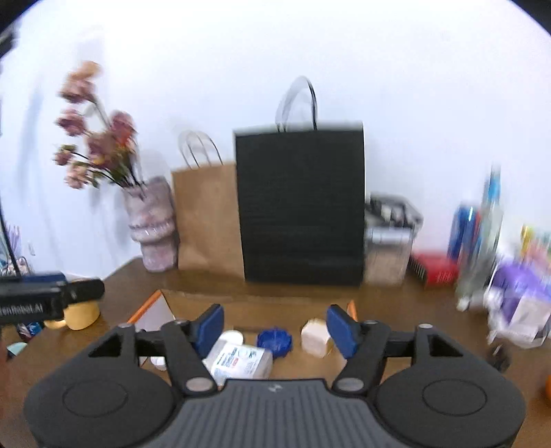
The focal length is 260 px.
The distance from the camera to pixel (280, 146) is 18.0 inches.
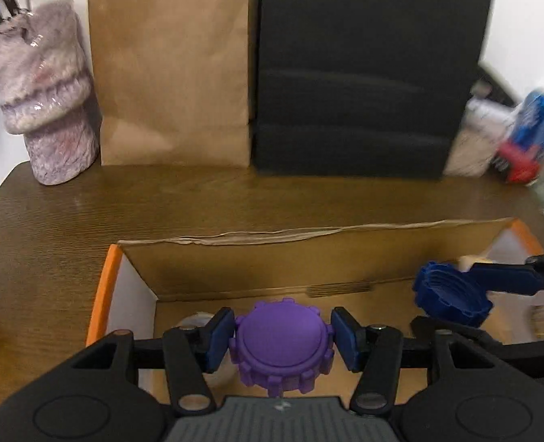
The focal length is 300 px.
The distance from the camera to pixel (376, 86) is 11.3 inches.
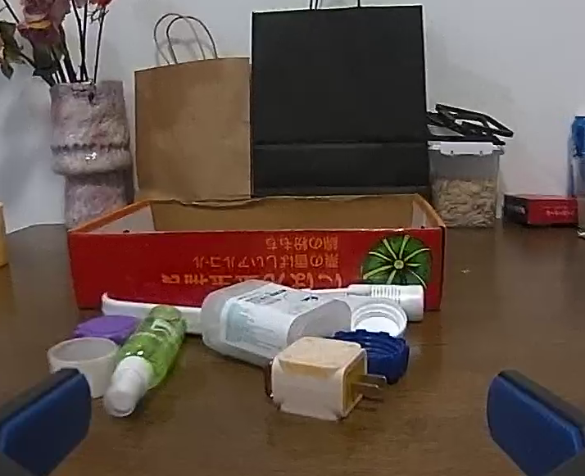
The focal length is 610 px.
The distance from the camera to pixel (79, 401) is 4.7 inches.
